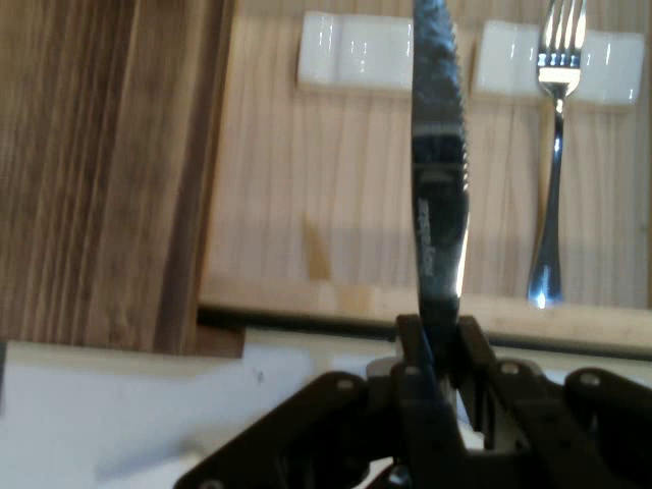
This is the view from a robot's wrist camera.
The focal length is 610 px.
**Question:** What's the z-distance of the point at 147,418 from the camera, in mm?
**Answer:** 425 mm or so.

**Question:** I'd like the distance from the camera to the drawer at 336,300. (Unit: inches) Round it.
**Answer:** Looks like 13 in.

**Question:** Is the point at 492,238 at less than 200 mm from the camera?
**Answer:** No.

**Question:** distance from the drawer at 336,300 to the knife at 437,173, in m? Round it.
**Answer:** ~0.18 m

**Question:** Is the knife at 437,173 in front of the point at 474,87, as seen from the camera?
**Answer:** Yes.

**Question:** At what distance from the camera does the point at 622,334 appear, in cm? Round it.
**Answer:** Somewhere near 33 cm.

